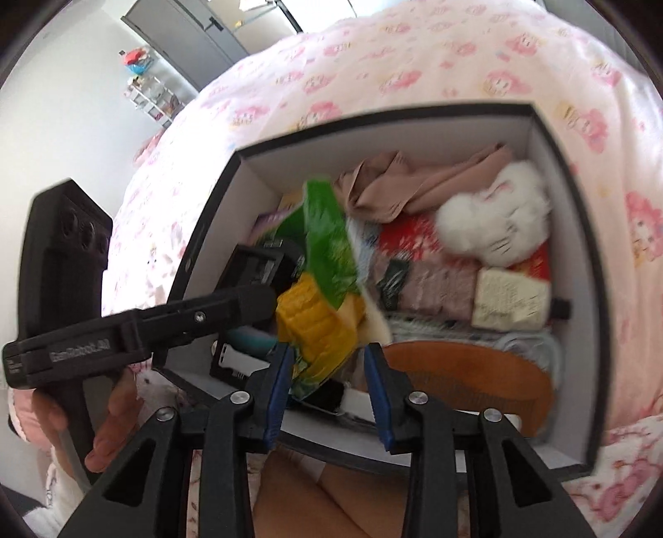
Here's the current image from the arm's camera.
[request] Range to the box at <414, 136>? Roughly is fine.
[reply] 7 in
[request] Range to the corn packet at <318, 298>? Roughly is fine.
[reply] 6 in
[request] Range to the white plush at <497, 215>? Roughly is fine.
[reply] 5 in
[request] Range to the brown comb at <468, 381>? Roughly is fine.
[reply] 5 in
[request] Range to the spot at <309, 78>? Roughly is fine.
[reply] 18 in
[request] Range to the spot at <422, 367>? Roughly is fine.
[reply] 5 in
